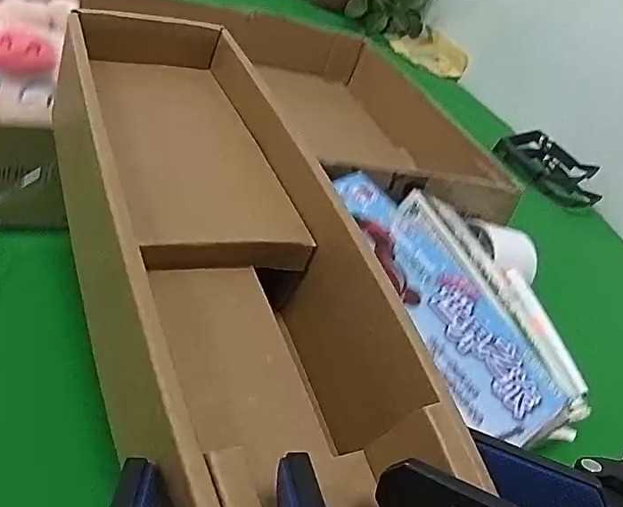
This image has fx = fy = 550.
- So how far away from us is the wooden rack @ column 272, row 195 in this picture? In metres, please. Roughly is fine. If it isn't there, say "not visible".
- not visible
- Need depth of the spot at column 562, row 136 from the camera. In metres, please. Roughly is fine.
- 0.84 meters
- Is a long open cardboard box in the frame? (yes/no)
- yes
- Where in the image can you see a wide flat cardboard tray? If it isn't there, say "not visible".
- column 397, row 112
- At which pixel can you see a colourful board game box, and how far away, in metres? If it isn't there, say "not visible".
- column 470, row 323, 0.27 meters
